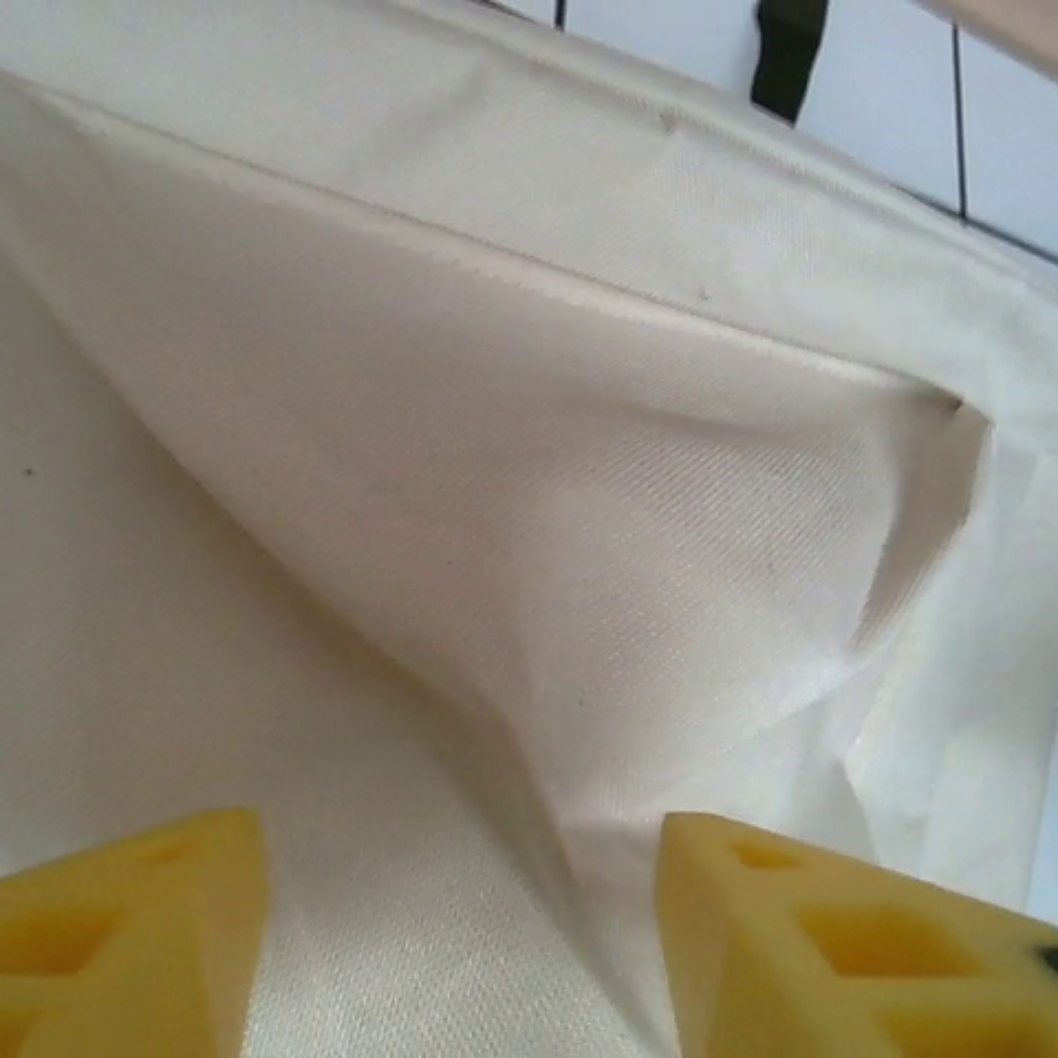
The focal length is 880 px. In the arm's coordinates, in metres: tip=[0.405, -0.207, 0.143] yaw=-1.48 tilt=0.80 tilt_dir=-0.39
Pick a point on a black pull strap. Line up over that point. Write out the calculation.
Black pull strap: at (774, 82)
Spot straight below the gripper: (223, 784)
Gap right in the picture: about 0.189 m
Gap up in the picture: about 0.255 m
Picture right, in the arm's axes = (cos(yaw), sin(yaw)) = (cos(-1.48), sin(-1.48)) = (0.091, -0.996)
Picture up, in the arm's axes = (-sin(yaw), cos(yaw)) = (0.996, 0.091)
Move = gap right * picture right + gap up * picture up = 0.189 * (0.091, -0.996) + 0.255 * (0.996, 0.091) = (0.271, -0.165) m
Goal = tip + move = (0.405, -0.207) + (0.271, -0.165) = (0.676, -0.372) m
Distance to move = sqrt(0.271^2 + (-0.165)^2) = 0.317 m
Lined up before moving (within 0.02 m)? 0.317 >= 0.02, so no
